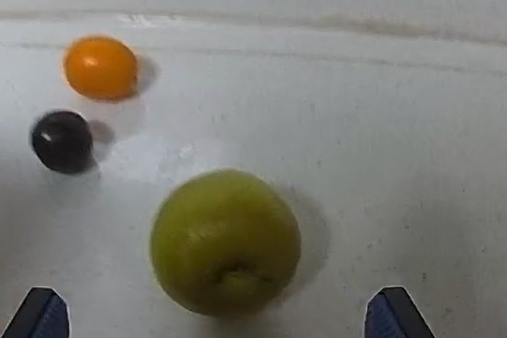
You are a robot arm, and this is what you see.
- Exchanging the small dark fruit at (59,137) with the green fruit at (226,239), does the green fruit at (226,239) travel toward the image's right or left side?
- Left
- If the robot clears objects from left to right in the image, which does it pick first, the green fruit at (226,239) or the small dark fruit at (59,137)?
- The small dark fruit
- For a product photo, which of the small dark fruit at (59,137) or the green fruit at (226,239) would need the bigger light tent?
- The green fruit
